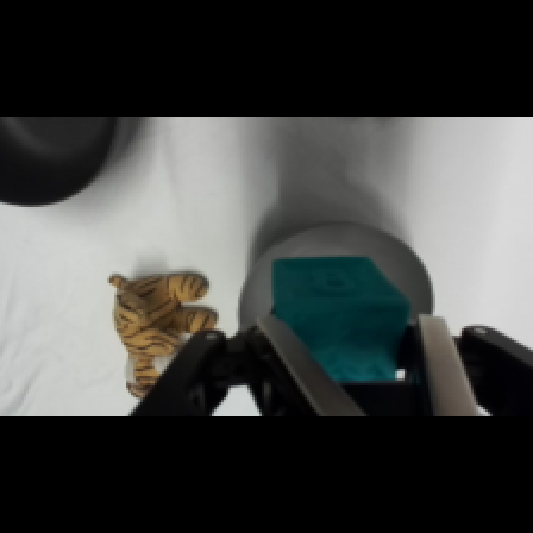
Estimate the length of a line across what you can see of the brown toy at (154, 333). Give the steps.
Actual size ≈ 9.1 cm
Edges: (121, 337), (213, 327)
Size in pixels = √((213 − 121)² + (337 − 327)²) = 93 px
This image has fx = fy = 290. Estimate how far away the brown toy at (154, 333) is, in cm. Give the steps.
Distance = focal length × actual size / size in pixels = 290 × 9.1 / 93 = 28.4 cm
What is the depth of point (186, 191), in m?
0.283
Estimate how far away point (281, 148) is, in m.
0.267
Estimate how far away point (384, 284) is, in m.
0.128
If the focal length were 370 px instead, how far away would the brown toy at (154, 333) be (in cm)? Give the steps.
Distance = focal length × actual size / size in pixels = 370 × 9.1 / 93 = 36.2 cm
